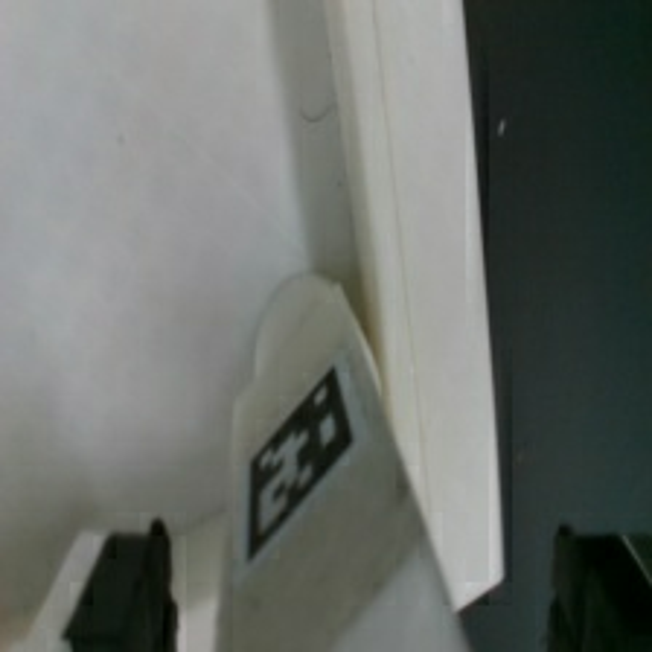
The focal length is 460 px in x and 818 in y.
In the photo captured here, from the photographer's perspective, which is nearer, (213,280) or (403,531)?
(403,531)

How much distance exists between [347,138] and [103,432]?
8.7 centimetres

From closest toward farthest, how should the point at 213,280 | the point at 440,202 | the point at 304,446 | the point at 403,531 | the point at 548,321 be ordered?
the point at 403,531
the point at 304,446
the point at 440,202
the point at 213,280
the point at 548,321

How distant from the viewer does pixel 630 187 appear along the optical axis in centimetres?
15.2

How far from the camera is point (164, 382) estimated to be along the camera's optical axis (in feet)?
0.450

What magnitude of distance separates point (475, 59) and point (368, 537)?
102mm

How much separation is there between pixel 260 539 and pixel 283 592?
0.012 metres

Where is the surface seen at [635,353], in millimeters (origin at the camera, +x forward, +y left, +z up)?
(163, -108, -7)

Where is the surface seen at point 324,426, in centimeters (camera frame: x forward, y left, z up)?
(8.8, 0.1, -1.1)

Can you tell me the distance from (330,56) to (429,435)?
65 millimetres

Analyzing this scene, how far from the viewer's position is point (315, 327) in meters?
0.117

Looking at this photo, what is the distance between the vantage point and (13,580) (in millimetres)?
140

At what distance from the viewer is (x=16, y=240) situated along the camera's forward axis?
125mm

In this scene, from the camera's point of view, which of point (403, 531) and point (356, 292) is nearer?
point (403, 531)

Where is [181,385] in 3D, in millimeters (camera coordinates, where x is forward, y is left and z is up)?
(138, 45, -11)

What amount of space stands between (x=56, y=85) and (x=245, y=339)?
0.062 metres

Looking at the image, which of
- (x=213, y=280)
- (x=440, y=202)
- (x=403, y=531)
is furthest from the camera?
(x=213, y=280)

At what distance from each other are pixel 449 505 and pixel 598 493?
0.260 ft

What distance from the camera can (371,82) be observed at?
0.350ft

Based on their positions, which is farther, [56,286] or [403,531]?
[56,286]

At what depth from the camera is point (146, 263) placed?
13.1cm

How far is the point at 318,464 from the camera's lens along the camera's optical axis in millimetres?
82

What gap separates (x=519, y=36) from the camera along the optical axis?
0.138 metres
